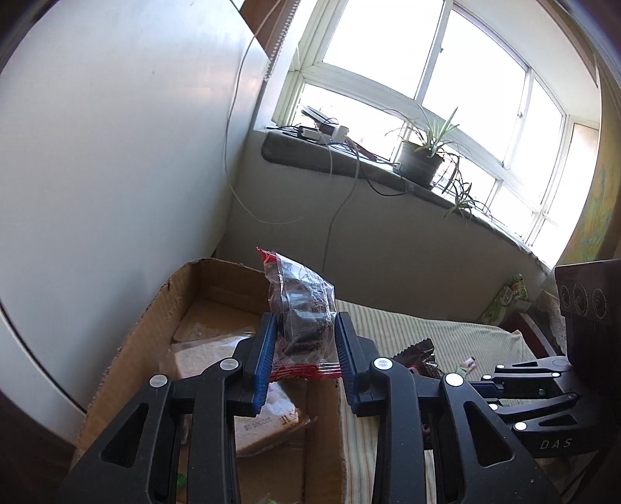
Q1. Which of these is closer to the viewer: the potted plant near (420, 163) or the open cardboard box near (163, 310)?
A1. The open cardboard box

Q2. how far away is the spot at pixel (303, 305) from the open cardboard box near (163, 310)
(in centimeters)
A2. About 16.1 cm

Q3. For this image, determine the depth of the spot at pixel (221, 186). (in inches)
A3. About 18.9 in

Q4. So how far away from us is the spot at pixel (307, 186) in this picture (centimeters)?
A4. About 61.2 cm

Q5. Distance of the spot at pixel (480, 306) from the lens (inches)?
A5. About 34.0 in

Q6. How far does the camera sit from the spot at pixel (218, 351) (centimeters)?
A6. About 18.7 cm

